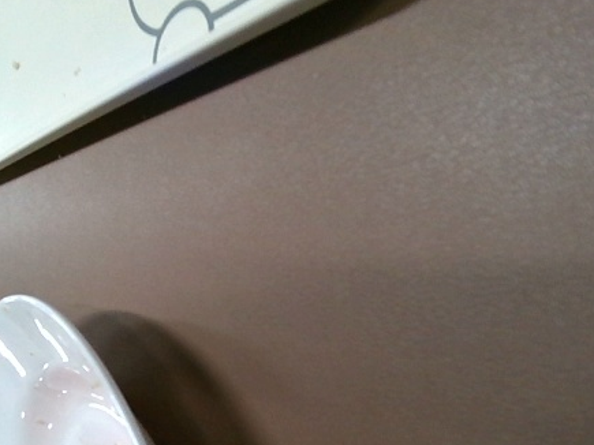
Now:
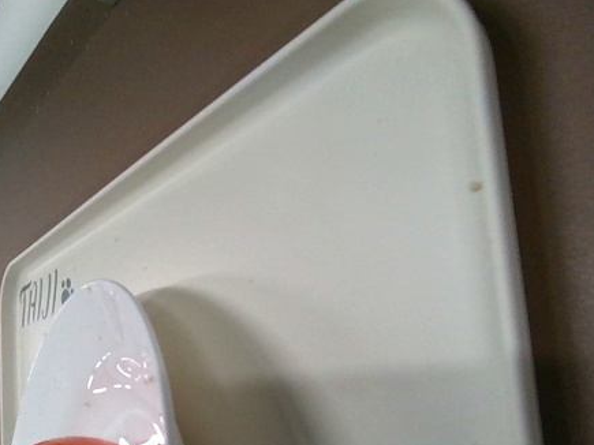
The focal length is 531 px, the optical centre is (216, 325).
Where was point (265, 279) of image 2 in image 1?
out of view
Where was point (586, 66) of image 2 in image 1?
out of view
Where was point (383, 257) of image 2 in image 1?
out of view
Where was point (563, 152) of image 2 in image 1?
out of view
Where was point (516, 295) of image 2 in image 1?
out of view
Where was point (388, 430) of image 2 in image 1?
out of view
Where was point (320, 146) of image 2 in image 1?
out of view
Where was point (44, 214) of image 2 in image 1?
out of view
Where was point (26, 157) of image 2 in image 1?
out of view
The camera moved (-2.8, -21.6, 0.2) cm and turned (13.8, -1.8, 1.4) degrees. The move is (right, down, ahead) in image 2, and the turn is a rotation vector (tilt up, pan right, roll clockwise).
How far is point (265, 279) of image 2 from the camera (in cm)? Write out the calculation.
Match in image 1: out of view, so can't triangulate
Depth by eye ≈ 18.5 cm
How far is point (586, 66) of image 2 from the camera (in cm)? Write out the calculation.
Match in image 1: out of view, so can't triangulate
Depth by eye ≈ 11.0 cm
